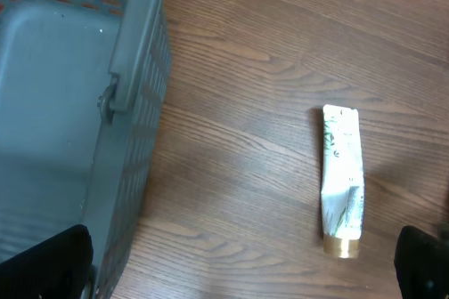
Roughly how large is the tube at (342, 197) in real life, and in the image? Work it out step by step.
Real size ≈ 21.2 cm
Edges: (342, 107), (342, 257)
Size in pixels = 257 - 107 = 150 px
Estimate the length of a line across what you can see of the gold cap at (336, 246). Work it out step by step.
Real size ≈ 4.6 cm
Edges: (324, 244), (358, 250)
Size in pixels = √((358 - 324)² + (250 - 244)²) = 35 px
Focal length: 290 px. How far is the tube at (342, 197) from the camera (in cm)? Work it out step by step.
Depth = focal length · real size / size in pixels = 290 · 21.2 / 150 = 41.0 cm
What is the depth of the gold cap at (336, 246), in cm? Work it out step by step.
Depth = focal length · real size / size in pixels = 290 · 4.6 / 35 = 38.1 cm
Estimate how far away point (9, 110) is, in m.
0.397
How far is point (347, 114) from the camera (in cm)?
42.8
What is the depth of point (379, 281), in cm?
44.0
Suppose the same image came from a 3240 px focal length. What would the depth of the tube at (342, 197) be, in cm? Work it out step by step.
Depth = focal length · real size / size in pixels = 3240 · 21.2 / 150 = 457.9 cm
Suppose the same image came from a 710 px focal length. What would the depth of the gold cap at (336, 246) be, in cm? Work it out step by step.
Depth = focal length · real size / size in pixels = 710 · 4.6 / 35 = 93.3 cm
